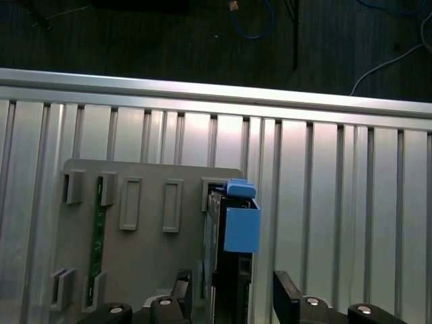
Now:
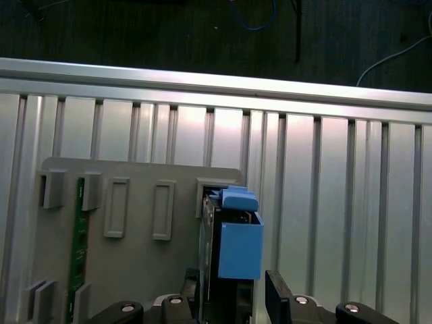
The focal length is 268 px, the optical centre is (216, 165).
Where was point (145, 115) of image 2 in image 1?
[155, 121]
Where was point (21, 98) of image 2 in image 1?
[45, 106]
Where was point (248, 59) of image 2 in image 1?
[247, 67]
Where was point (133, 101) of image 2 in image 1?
[145, 109]
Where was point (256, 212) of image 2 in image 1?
[254, 199]
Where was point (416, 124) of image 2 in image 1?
[399, 129]
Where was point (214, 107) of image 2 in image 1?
[217, 114]
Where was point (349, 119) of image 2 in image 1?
[339, 124]
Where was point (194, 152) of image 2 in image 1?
[199, 154]
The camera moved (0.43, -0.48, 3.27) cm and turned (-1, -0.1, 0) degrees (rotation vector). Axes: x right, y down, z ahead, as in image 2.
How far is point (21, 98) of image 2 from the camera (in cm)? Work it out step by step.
In image 1: (45, 106)
Lens distortion: small
Corrected for the turn = (45, 106) rotated by (1, 0.1, 0) degrees = (45, 101)
Shift in x = 45 - 21 = 24 px
Pixels from centre = 45 - 216 = -171 px
Depth = (focal length * move right - pixels from centre * move ahead) / shift = (268 * 0.43 - (-171) * 3.27) / 24 = (115.24 - (-559.17)) / 24 = 674.41 / 24 = 28.1 cm
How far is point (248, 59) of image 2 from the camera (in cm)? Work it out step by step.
In image 1: (247, 67)
Lens distortion: small
Corrected for the turn = (247, 67) rotated by (1, 0.1, 0) degrees = (248, 62)
Shift in y = 62 - 59 = 3 px, too small to triangulate
Depth by eye ≈ 114.0 cm
